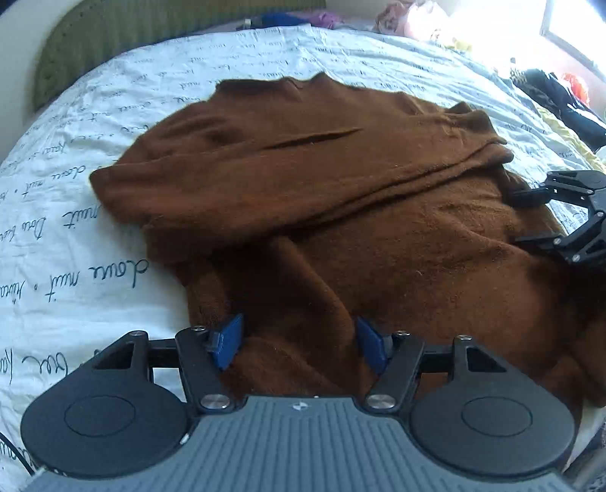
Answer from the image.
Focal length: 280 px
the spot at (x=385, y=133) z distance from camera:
26 cm.
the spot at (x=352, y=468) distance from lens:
4 cm.
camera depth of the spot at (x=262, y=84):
30 cm.
